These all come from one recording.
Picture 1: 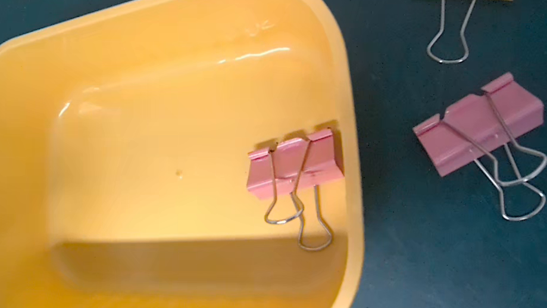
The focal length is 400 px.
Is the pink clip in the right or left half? right
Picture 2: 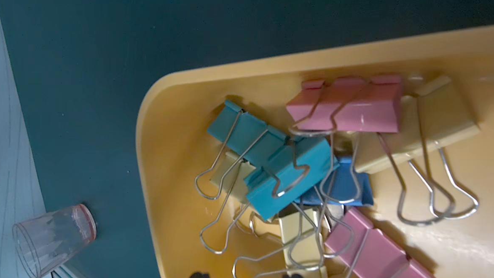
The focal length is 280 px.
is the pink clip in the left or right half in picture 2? right
